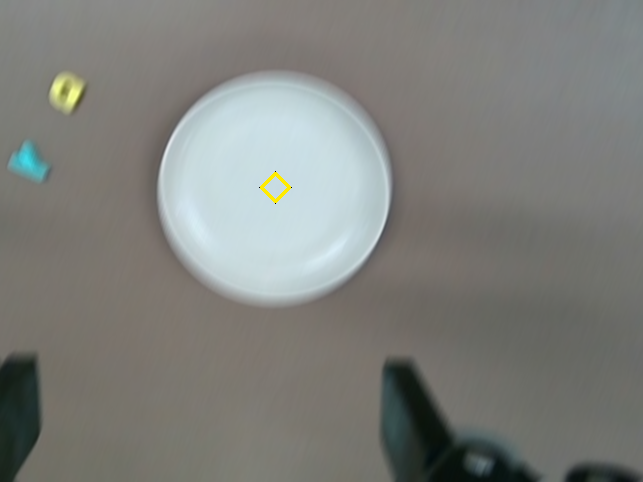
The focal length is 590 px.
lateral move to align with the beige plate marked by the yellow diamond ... 3.3 cm to the right
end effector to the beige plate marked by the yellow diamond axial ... 36.1 cm
